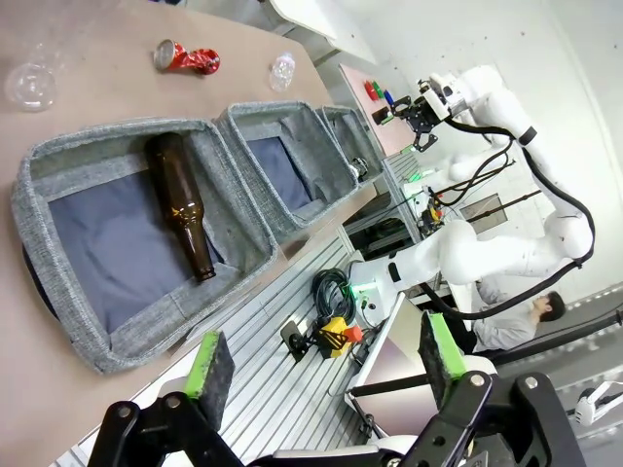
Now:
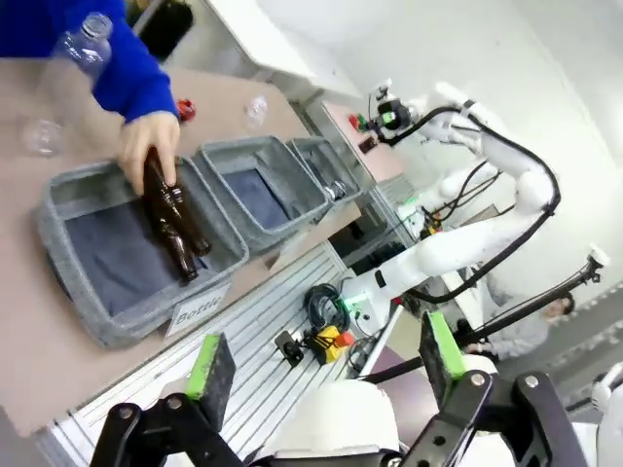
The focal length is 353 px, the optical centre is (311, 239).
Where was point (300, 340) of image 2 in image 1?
[307, 333]
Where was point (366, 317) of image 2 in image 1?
[372, 307]
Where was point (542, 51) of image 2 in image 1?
[567, 49]
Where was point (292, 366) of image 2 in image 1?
[296, 360]
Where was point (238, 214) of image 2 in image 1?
[267, 200]
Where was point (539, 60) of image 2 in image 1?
[563, 58]
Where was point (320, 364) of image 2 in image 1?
[324, 357]
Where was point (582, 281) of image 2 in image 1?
[618, 322]
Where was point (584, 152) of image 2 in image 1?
[592, 156]
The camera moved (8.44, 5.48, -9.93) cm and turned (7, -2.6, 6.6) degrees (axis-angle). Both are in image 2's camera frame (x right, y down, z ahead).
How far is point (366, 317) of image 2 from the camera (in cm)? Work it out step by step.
Match in image 1: (372, 307)
Lens distortion: small
With the camera's turn undone = (372, 307) rotated by (-7, 2.6, -6.6) degrees = (401, 345)
Parallax in x = 401 − 366 = 35 px
Pixels from centre = 401 − 311 = 90 px
Depth = (focal length × move right − pixels from centre × move ahead) / parallax = (353 × 8.44 − 90 × (-9.93)) / 35 = (2979.32 − (-893.7)) / 35 = 3873.02 / 35 = 110.7 cm
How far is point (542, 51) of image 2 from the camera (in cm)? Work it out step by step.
Match in image 1: (567, 49)
Lens distortion: too large to triangulate
Depth by eye ≈ 259.0 cm
